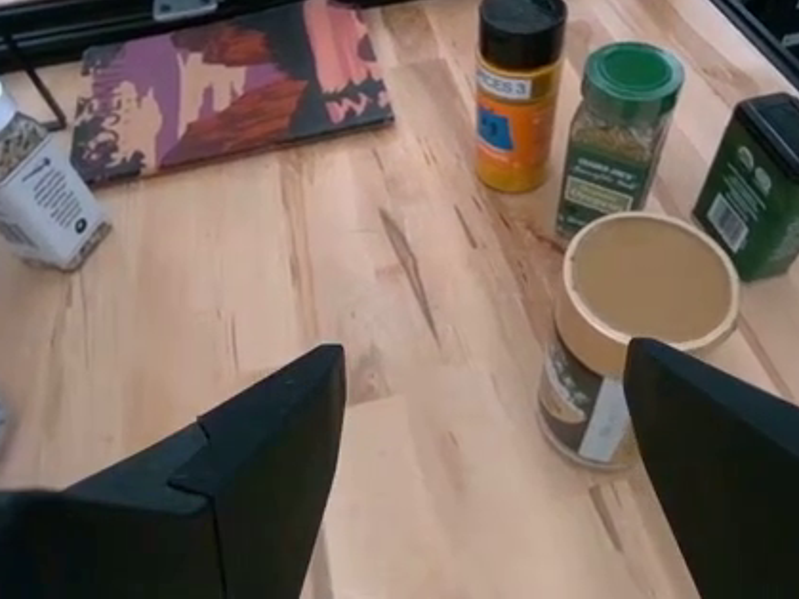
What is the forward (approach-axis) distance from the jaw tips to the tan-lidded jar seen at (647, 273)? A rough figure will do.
~10 cm

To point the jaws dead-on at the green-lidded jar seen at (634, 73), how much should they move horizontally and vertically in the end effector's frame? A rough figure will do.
8 cm to the right, 4 cm up

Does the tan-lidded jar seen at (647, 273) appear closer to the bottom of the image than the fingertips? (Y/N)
N

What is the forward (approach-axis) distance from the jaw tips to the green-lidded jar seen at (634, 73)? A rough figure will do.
~20 cm

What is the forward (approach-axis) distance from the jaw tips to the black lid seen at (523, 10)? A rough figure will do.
~23 cm

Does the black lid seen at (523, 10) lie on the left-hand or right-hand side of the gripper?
Right

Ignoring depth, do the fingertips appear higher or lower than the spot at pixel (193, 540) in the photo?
Higher

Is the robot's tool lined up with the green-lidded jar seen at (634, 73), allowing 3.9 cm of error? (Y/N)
N

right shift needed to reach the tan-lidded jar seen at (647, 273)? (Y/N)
Y

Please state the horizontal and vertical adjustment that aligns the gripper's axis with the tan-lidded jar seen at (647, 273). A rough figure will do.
6 cm to the right, 2 cm down

